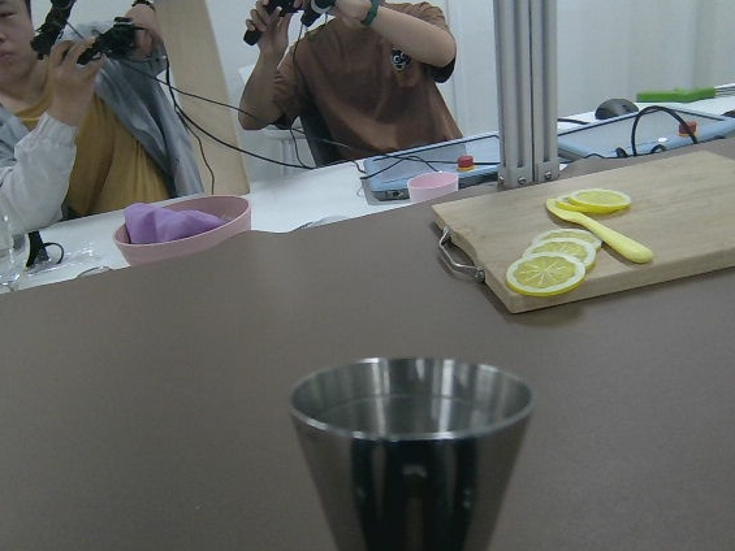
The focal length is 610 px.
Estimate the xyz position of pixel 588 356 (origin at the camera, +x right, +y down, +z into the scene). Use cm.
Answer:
(14.8, 5.5, 40.7)

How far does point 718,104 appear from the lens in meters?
1.325

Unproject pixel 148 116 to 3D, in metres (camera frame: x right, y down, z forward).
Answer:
(-0.554, -0.404, 1.533)

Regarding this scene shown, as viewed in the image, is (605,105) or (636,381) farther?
(605,105)

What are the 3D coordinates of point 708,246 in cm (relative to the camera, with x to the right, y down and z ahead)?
(27.3, -2.3, 48.7)

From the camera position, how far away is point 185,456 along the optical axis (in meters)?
0.376

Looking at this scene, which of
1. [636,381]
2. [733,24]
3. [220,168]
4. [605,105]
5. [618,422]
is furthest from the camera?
[733,24]

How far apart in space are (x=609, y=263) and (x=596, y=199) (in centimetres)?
12.1

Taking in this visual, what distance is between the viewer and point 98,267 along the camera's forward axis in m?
0.998

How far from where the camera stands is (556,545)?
27.9cm

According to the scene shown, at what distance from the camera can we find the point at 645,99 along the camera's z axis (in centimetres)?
145.2

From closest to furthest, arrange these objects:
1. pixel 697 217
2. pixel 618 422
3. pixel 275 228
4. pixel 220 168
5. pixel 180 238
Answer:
pixel 618 422 < pixel 697 217 < pixel 180 238 < pixel 275 228 < pixel 220 168

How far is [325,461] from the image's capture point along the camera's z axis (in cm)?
11.6

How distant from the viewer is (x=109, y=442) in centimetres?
40.2

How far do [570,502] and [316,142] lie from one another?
1553 millimetres

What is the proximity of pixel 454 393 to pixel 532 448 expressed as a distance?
223 mm

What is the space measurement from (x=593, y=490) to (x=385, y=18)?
4.182ft

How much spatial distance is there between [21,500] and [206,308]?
0.238m

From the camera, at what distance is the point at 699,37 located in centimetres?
243.4

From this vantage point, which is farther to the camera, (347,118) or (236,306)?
(347,118)

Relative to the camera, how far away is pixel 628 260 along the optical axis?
1.586 feet

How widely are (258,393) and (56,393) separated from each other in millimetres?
172

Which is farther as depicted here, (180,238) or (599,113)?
(599,113)
